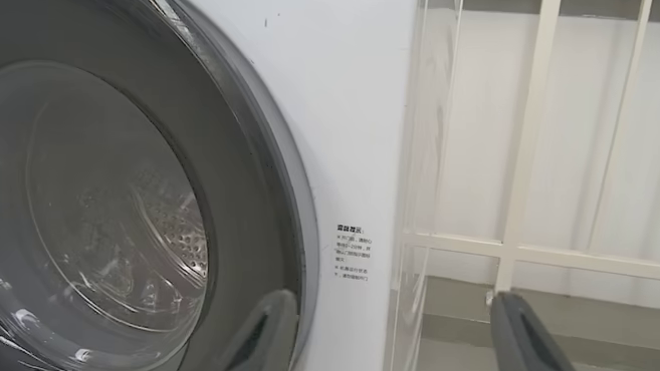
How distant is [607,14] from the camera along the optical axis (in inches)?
46.58

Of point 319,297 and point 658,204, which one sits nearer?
point 319,297

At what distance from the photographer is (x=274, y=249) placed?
382 mm

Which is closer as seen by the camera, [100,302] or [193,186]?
[193,186]

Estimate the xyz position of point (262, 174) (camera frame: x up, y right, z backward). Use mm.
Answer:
(6, -48, -368)

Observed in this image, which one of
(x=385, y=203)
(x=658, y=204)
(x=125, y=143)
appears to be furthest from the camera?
(x=658, y=204)

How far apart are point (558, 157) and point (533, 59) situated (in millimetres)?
274

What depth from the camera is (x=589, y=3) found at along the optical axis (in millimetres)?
1191

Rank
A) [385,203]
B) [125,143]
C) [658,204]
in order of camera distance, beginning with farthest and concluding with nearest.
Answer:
[658,204] → [125,143] → [385,203]

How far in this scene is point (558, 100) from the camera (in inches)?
48.75

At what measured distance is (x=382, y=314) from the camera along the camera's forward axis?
0.40 m

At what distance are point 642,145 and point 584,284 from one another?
0.40 meters

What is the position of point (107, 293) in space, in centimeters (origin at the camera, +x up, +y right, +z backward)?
(-11.7, -23.8, -54.0)

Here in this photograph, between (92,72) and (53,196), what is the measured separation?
17.8cm

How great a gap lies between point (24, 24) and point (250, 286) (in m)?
0.27

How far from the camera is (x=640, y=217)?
1.21 meters

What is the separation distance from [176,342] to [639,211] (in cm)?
119.8

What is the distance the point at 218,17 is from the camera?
1.320 feet

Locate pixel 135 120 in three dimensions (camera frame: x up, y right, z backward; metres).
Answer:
(0.055, -0.174, -0.476)

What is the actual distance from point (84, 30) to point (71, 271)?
0.885 ft

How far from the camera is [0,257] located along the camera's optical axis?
1.806 ft

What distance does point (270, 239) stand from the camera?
0.38 meters
